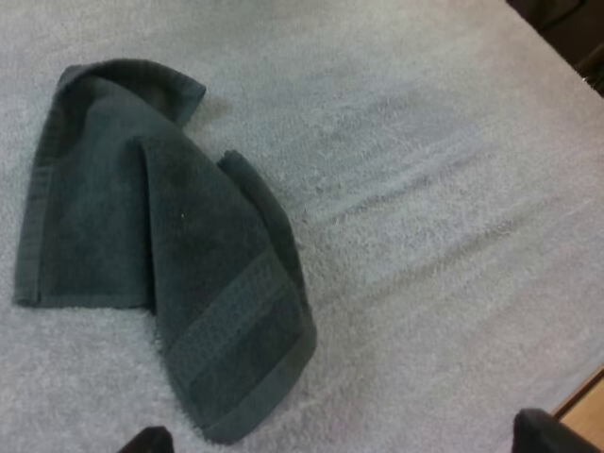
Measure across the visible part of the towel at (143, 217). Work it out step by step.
True size ≈ 23.4 cm
Opposite edges: (39, 143), (315, 340)
Size in the image = sqrt((315 - 39)^2 + (340 - 143)^2) = 339 px
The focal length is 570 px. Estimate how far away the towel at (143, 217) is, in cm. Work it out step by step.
Distance = focal length * true size / size in the image = 570 * 23.4 / 339 = 39.3 cm
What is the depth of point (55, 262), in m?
0.371
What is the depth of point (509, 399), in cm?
42.2
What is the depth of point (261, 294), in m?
0.368
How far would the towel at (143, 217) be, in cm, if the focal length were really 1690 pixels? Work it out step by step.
Distance = focal length * true size / size in the image = 1690 * 23.4 / 339 = 116.7 cm
